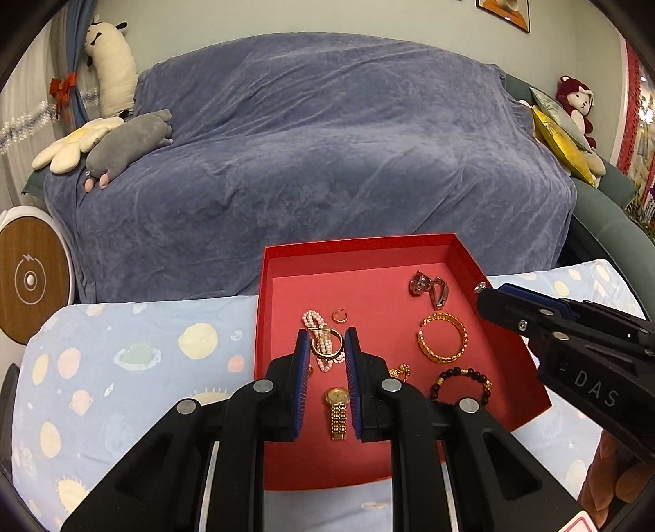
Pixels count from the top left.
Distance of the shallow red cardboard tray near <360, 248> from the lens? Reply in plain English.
The z-distance from the camera to the shallow red cardboard tray near <360, 248> is 298 mm.
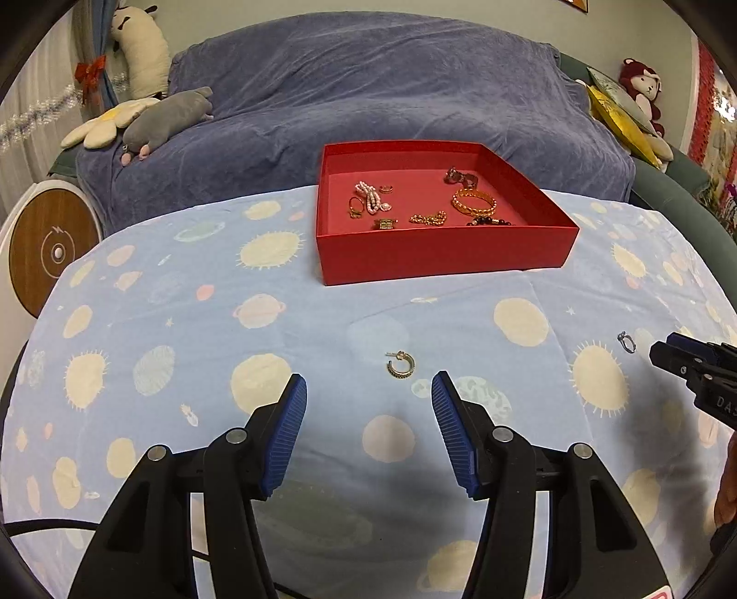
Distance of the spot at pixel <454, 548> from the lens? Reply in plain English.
The z-distance from the camera to the spot at pixel <454, 548> is 106 mm.
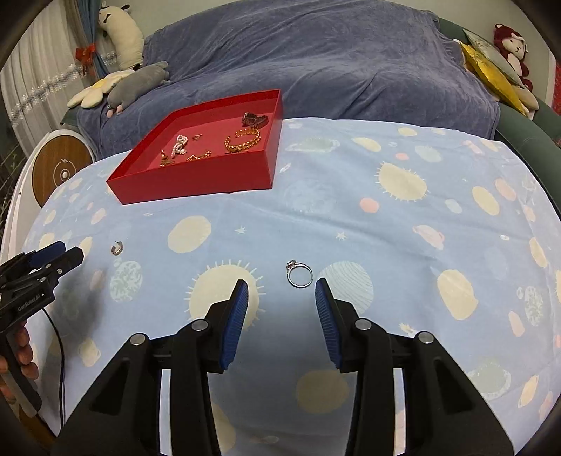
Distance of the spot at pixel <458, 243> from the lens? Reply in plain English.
The z-distance from the camera to the spot at pixel <458, 243> is 161 mm.
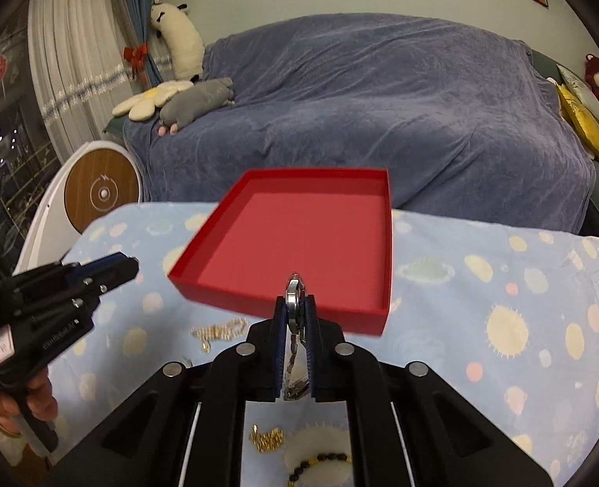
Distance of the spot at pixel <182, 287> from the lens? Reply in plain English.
The z-distance from the camera to the spot at pixel <182, 287> is 257 mm.
